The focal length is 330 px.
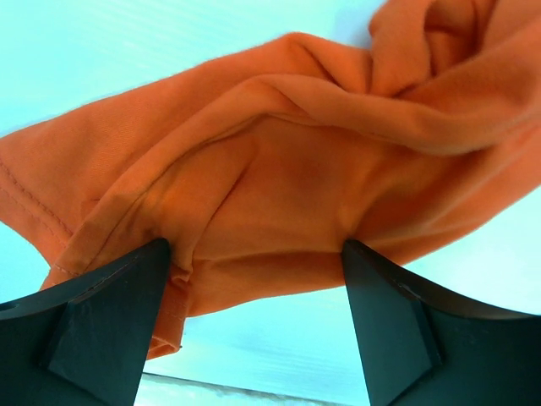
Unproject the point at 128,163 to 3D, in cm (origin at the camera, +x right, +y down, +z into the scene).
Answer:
(-5.2, -1.7, 12.5)

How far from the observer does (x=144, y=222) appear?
13.4 centimetres

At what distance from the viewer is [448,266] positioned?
0.167 m

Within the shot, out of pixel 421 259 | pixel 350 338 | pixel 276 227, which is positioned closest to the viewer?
pixel 276 227

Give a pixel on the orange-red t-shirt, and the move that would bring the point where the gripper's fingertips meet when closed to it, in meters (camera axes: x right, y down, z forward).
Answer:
[279,169], offset (0.010, -0.032, -0.020)

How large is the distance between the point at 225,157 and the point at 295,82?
0.123 ft

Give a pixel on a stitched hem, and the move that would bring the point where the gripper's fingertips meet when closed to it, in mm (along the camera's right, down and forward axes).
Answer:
(38,207), offset (-88, -17, -16)

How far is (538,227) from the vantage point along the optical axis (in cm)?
15.7

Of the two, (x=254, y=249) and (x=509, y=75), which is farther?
(x=254, y=249)

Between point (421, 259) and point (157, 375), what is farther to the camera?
point (157, 375)

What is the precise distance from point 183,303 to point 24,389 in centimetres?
8.8

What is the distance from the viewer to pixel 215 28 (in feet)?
0.369

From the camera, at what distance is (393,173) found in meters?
0.127

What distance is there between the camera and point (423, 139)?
0.115 meters

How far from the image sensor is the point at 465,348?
5.6 cm

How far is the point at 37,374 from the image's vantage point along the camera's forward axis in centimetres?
6.6

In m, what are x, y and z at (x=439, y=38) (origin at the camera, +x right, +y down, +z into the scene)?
(0.058, -0.057, 0.109)

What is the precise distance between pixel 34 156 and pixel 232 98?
0.263 ft

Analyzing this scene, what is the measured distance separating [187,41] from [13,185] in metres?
0.089
